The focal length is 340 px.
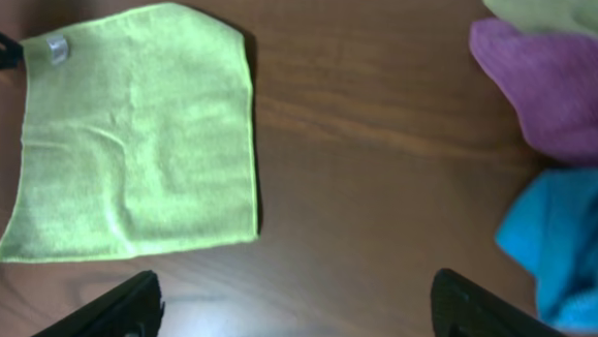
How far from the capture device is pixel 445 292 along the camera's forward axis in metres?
0.087

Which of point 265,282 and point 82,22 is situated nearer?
point 265,282

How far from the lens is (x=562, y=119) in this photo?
0.287 metres

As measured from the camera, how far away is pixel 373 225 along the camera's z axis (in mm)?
324

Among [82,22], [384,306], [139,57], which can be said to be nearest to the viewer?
[384,306]

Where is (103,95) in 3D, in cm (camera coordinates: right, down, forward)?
(-24.3, -9.1, 41.0)

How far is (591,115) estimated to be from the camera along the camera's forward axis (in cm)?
27.7

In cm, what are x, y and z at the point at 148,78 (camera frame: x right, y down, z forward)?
(-18.4, -11.0, 40.4)

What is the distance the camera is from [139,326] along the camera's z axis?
0.266 feet

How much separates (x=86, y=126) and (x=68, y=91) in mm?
60

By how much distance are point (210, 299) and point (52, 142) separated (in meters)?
0.283

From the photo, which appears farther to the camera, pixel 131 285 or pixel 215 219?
pixel 215 219

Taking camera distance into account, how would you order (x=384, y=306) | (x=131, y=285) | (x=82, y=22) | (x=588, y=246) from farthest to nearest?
1. (x=82, y=22)
2. (x=384, y=306)
3. (x=588, y=246)
4. (x=131, y=285)

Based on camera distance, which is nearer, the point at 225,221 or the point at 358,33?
the point at 225,221

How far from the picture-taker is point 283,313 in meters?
0.320

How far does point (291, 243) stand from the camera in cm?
33.4

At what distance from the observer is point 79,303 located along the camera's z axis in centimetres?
35.8

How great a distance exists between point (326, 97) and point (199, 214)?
7.24 inches

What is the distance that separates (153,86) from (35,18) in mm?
229

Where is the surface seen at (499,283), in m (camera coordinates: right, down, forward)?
(0.177, 0.102, 0.296)

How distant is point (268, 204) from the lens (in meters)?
0.346

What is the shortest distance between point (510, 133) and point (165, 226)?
359 millimetres

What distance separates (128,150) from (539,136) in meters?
0.421
